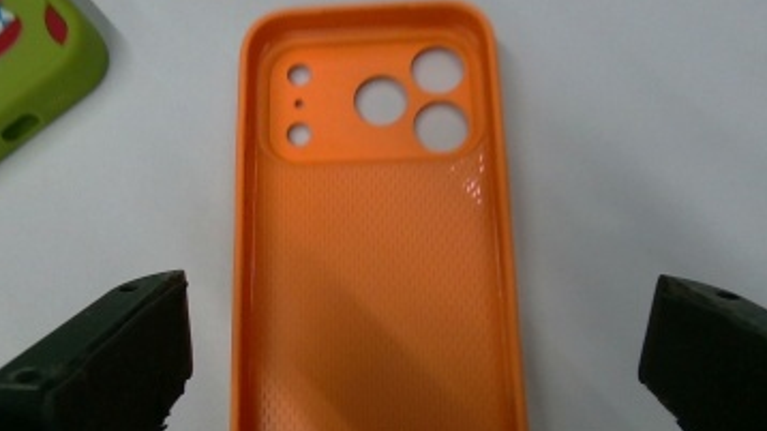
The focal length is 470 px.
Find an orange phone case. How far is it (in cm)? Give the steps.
Pixel: (380, 273)
Edges: (234, 254), (513, 254)
Size in pixels = 513 - 234 = 279 px
Actual size: about 7.8 cm
Depth = focal length * actual size / size in pixels = 470 * 7.8 / 279 = 13.1 cm
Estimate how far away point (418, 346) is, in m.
0.127
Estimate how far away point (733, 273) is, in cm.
12.5
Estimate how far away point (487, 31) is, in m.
0.139
